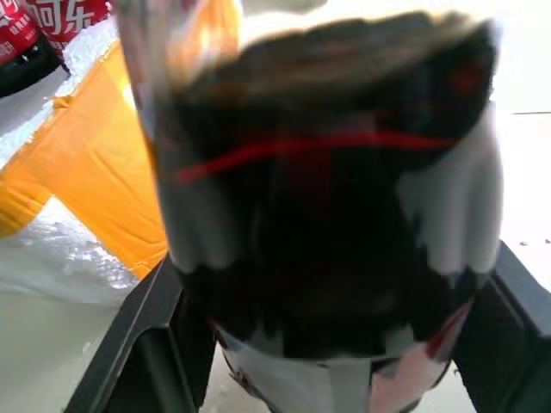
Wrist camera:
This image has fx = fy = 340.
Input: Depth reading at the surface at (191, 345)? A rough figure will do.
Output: Approx. 7cm.
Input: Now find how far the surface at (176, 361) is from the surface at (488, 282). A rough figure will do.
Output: Approx. 6cm.
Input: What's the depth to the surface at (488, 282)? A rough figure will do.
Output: Approx. 6cm.
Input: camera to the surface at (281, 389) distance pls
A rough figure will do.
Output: Approx. 6cm.
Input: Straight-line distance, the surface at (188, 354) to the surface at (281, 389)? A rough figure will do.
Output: Approx. 2cm.
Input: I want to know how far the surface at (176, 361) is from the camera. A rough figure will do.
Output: Approx. 6cm.
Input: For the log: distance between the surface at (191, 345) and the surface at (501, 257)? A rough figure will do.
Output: Approx. 6cm.
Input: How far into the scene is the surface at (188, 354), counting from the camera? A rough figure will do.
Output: Approx. 6cm.
